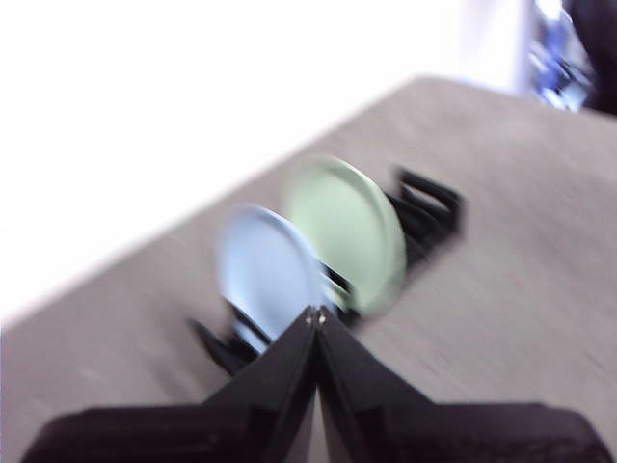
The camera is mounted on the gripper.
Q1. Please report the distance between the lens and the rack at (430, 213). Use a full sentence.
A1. The distance between the camera and the rack at (430, 213) comes out to 26.4 in.

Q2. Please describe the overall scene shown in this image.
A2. A pale blue plate and a pale green plate stand upright in a black rack on a greyish-brown surface. The dark jaws of a gripper extend into view from the bottom edge. A bright white area fills the upper left, and blurred dark and blue shapes appear in the upper right corner.

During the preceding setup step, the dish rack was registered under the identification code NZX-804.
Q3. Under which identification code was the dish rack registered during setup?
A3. NZX-804

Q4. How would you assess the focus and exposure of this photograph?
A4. The image is soft and blurred, with an overexposed white area in the upper left.

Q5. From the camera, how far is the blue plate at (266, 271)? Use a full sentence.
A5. The distance between the lens and the blue plate at (266, 271) is 21.9 in.

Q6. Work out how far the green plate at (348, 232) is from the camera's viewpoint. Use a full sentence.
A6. The distance between the camera and the green plate at (348, 232) comes out to 23.1 in.

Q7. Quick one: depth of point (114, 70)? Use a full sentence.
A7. Relative to the camera, point (114, 70) sits at a depth of 26.1 in.

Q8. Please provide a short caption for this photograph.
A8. Two pastel plates in a black rack

